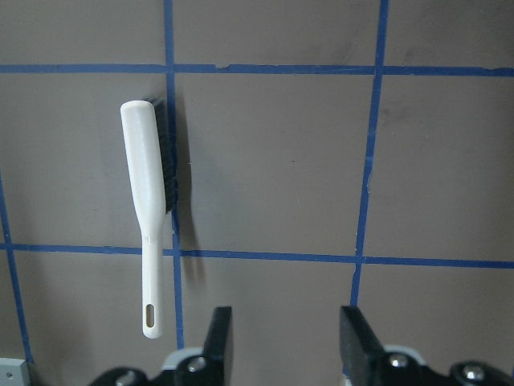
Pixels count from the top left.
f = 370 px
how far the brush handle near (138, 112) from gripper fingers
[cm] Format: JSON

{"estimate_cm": 31.5}

